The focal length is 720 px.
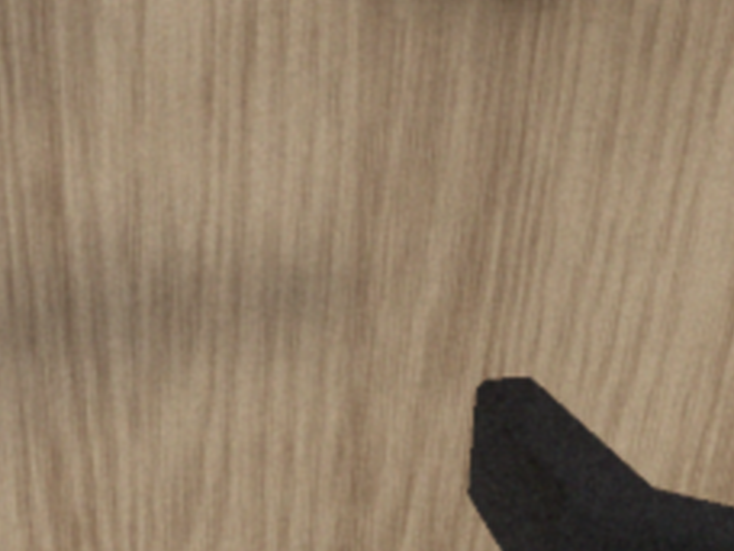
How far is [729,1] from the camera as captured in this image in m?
0.195

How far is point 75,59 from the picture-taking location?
15.6 centimetres

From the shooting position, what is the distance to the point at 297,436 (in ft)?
0.668

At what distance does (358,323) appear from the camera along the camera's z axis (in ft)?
0.647

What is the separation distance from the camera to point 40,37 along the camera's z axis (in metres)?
0.152

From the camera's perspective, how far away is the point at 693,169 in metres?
0.207

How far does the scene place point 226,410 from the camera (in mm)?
195
